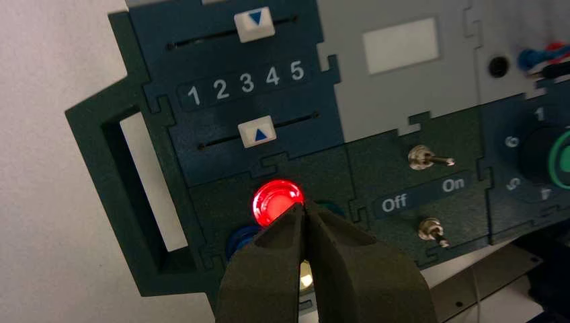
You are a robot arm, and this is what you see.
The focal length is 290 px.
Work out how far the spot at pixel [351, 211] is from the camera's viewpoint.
Approx. 19.5 centimetres
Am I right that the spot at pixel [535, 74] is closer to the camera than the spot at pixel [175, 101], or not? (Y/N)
N
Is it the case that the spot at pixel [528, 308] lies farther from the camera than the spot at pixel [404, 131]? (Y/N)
Y
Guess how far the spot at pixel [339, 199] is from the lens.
Approx. 19.1 centimetres
